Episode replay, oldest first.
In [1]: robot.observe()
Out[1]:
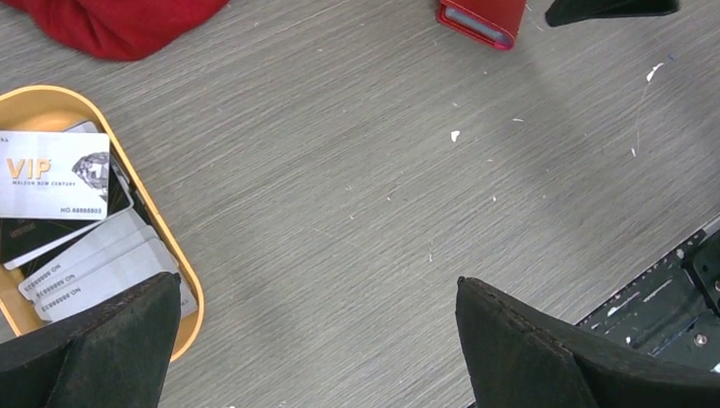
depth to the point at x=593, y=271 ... 421 millimeters
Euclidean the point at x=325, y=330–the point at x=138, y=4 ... 260 millimeters
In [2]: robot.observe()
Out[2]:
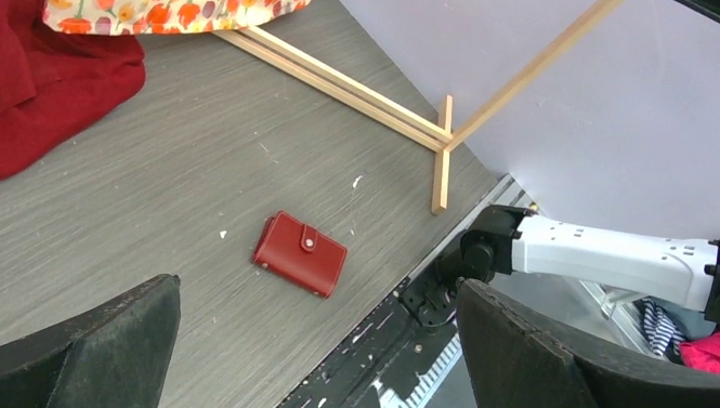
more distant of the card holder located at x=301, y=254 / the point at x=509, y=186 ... The point at x=509, y=186
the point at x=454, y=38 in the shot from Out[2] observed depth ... 853 millimeters
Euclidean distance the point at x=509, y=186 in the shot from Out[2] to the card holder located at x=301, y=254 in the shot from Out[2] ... 492 millimeters
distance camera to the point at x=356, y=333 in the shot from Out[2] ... 581 millimeters
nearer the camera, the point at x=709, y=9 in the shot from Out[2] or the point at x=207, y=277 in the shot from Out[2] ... The point at x=709, y=9 in the shot from Out[2]
